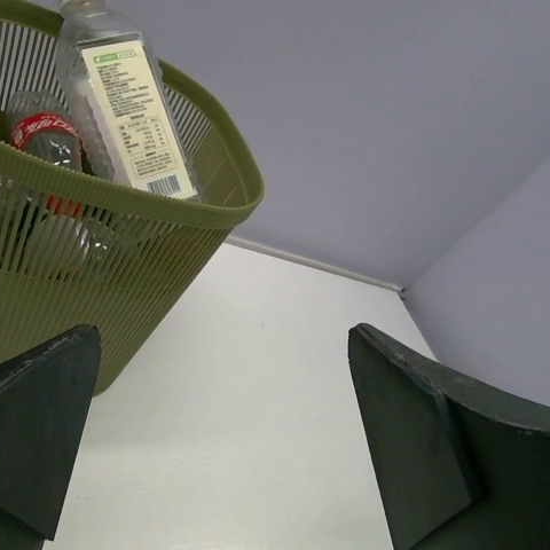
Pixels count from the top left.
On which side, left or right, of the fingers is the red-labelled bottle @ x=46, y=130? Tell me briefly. My answer: left.
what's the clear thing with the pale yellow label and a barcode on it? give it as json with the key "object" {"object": "plastic bottle"}
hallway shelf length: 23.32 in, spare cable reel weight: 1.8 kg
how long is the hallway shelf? 23.32 in
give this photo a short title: empties in a green basket
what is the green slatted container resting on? it's resting on a plain white surface.
